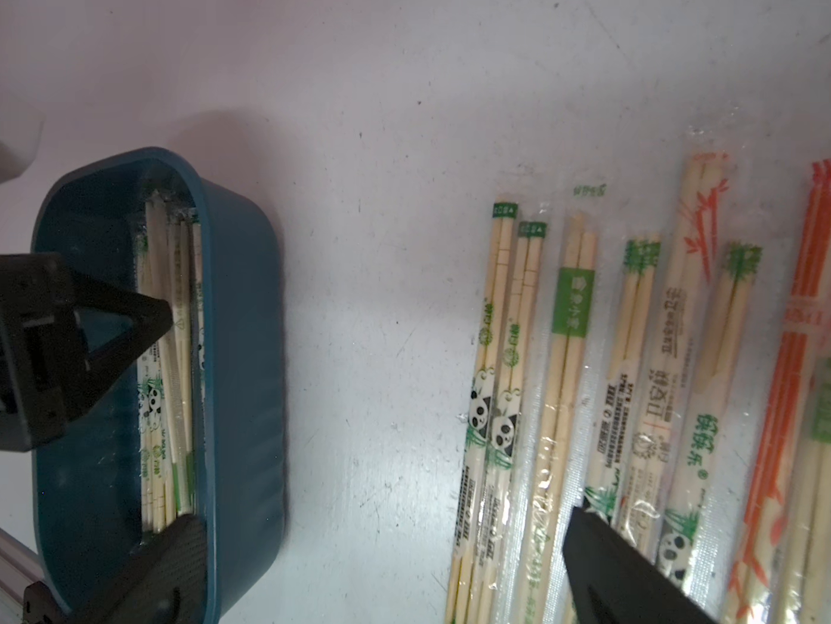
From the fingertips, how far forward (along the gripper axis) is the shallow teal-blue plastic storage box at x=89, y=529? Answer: About 11.8 centimetres
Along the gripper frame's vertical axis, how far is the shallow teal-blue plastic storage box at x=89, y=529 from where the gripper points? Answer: 16.3 centimetres down
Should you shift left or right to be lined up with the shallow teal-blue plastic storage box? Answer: Left
